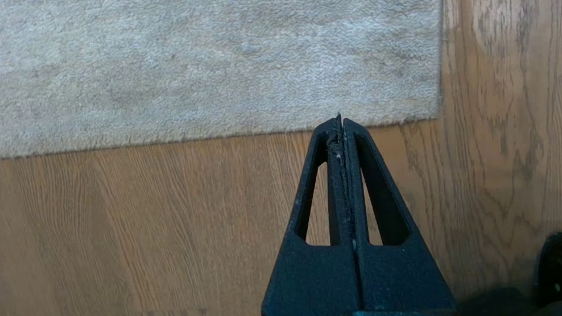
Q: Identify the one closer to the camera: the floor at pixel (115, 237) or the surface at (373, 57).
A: the surface at (373, 57)
